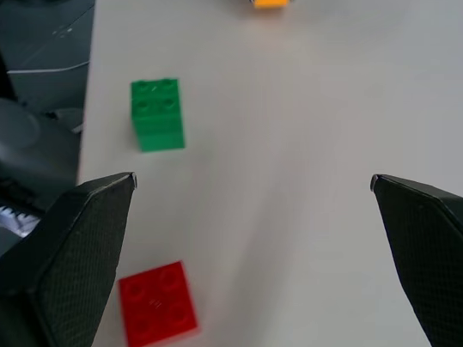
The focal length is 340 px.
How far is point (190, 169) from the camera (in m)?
0.23
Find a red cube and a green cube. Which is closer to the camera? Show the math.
Red cube: pixel (156, 302), depth ≈ 14.9 cm
Green cube: pixel (156, 118), depth ≈ 20.7 cm
Comparison: 14.9 < 20.7
Closer: red cube
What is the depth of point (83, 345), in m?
0.07
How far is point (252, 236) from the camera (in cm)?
20.6
